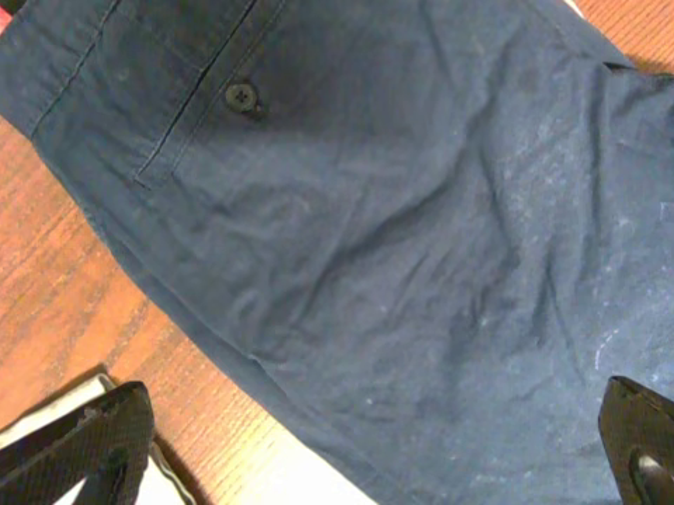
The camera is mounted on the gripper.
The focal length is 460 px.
Question: Suppose a robot must pull the navy cloth at (450,219), not push it, so it lines up with the image centre. Which side of the navy cloth at (450,219) should the gripper hold, right or left?
(1) right
(2) left
Answer: 2

Question: Starting from the centre of the picture, which direction leads toward the navy cloth at (450,219), left or right?
(1) right
(2) left
Answer: 1

